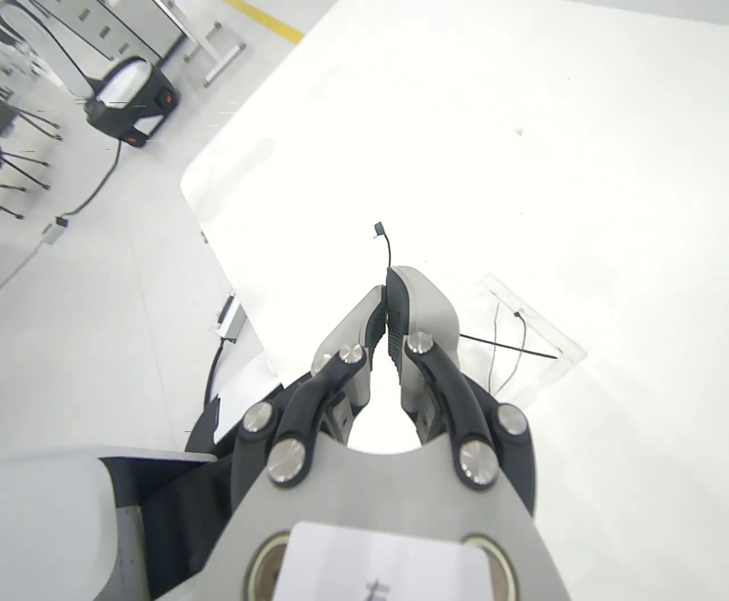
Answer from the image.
Please compare the spot at x=570, y=369 and the spot at x=424, y=94 and say which is nearer to the camera. Answer in a sentence.
Of the spot at x=570, y=369 and the spot at x=424, y=94, the camera is closer to the spot at x=570, y=369.

In the actual world, the spot at x=424, y=94 is how far from the spot at x=376, y=435? In millimeters, please. Answer in a sentence.
In the real scene, the spot at x=424, y=94 and the spot at x=376, y=435 are separated by 437 mm, point to point.

How far is it from the spot at x=535, y=139 over to the spot at x=570, y=369? In millimeters, please. Answer in a sentence.
The Euclidean distance from the spot at x=535, y=139 to the spot at x=570, y=369 measures 241 mm.

Please estimate how far the spot at x=528, y=334 lies from the spot at x=88, y=385. In millimeters, please. Answer in a sentence.
distance from the spot at x=528, y=334 to the spot at x=88, y=385 is roughly 2468 mm

How far is the spot at x=88, y=385 from where the picture was taken? In millimeters, please. Answer in a sentence.
In this image, the depth of the spot at x=88, y=385 is roughly 1574 mm.

What's the distance to the spot at x=535, y=139 from the camera position? In millimeters, please. Answer in a sentence.
Looking through the camera, the spot at x=535, y=139 is about 281 mm away.

Of the two, the spot at x=423, y=309 and the spot at x=528, y=334, which one is farther back? Answer in a sentence.
Between the spot at x=423, y=309 and the spot at x=528, y=334, the more distant from the lens is the spot at x=528, y=334.

How much distance separates the camera from the spot at x=376, y=435? In millimeters, please. Answer in a sentence.
The spot at x=376, y=435 appears at a camera distance of 255 mm.

